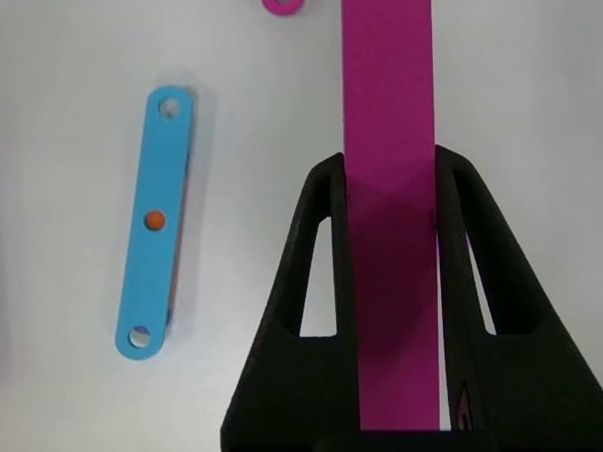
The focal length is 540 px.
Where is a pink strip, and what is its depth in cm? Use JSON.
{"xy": [387, 55], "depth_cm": 12.6}
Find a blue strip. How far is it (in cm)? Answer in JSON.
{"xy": [154, 221], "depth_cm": 24.0}
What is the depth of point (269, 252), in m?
0.251
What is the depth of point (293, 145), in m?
0.255
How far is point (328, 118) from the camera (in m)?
0.257
